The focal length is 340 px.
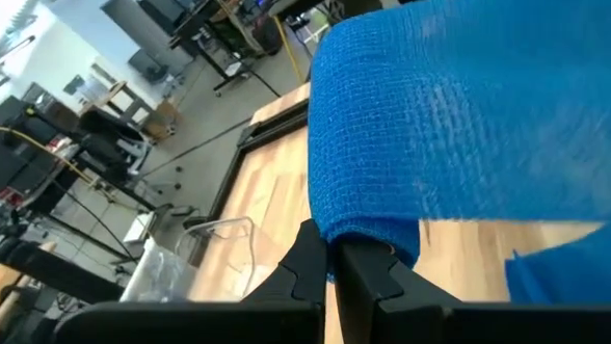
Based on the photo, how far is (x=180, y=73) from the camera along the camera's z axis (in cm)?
527.2

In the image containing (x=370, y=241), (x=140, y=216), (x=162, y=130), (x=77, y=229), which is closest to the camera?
(x=370, y=241)

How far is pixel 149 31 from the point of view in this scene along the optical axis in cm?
484.0

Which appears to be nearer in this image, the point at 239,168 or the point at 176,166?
the point at 239,168

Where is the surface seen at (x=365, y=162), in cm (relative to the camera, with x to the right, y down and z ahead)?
(1.8, -0.3, 10.0)

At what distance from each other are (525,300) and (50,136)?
3039 millimetres

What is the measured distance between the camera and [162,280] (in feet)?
1.405

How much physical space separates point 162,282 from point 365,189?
1.353 feet

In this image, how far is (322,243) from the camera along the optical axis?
0.086 meters

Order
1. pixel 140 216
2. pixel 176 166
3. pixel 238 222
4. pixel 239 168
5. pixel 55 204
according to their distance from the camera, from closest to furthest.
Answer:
1. pixel 238 222
2. pixel 239 168
3. pixel 55 204
4. pixel 140 216
5. pixel 176 166

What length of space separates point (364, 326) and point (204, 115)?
15.503 feet

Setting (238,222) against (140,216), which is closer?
(238,222)

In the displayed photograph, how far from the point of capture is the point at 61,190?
252.0 centimetres

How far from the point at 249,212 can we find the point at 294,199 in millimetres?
113

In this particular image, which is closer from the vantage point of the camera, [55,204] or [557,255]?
[557,255]

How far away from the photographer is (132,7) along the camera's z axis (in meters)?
4.616

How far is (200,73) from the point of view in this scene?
5.433 metres

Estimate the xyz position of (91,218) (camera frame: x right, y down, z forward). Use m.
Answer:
(-1.995, 0.436, 3.067)

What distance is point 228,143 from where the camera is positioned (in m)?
3.327

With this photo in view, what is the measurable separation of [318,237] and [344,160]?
0.98 inches

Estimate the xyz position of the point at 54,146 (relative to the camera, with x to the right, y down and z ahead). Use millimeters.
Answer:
(-1873, -194, 2451)

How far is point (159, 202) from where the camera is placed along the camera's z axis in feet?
11.224

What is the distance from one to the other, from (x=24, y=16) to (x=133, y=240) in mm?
3266
